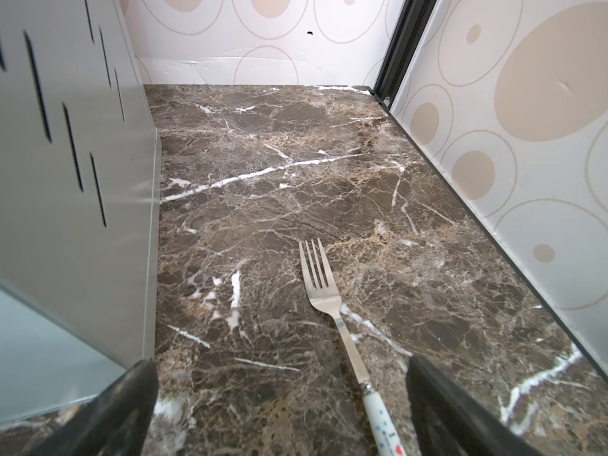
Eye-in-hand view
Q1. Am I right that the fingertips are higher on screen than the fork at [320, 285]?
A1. No.

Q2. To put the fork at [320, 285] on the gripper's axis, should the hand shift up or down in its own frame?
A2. Go down.

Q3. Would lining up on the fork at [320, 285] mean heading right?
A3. yes

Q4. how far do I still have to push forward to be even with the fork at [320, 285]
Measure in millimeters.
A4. The fork at [320, 285]: 86 mm.

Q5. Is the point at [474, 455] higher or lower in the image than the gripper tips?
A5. The point at [474, 455] is lower in the image.

